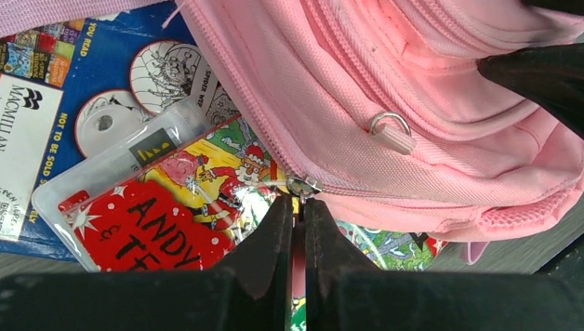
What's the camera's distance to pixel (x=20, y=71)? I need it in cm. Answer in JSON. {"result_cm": 17.1}
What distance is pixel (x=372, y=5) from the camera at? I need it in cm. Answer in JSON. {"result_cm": 13.3}
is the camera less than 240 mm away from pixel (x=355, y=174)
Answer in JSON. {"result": true}
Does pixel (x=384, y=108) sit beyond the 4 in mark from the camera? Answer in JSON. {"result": true}
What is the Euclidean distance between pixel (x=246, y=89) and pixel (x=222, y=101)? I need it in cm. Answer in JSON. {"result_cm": 6.7}
